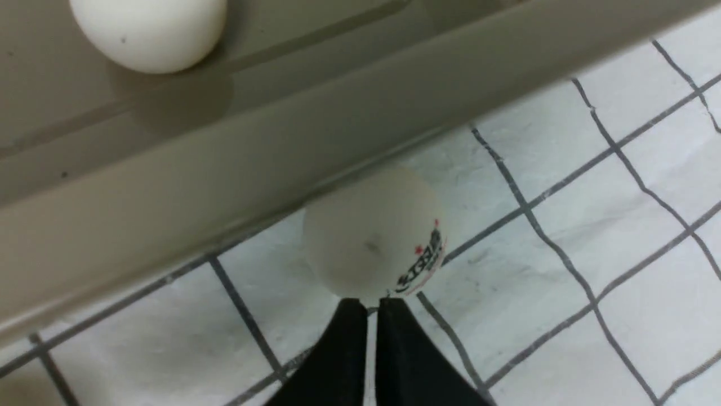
depth at the printed ball at (374, 233):
14.7 cm
the spot at pixel (334, 227) camera depth:
14.9 cm
which nearer the spot at pixel (283, 343) vs the spot at pixel (430, 171):
The spot at pixel (283, 343)
the spot at pixel (526, 318) distance to camera:
16.1 cm
the spot at pixel (356, 223) camera range:
14.8 cm
camera-to-spot at pixel (587, 159) distance:
18.3 cm
camera depth of the spot at pixel (348, 277):
14.7 cm
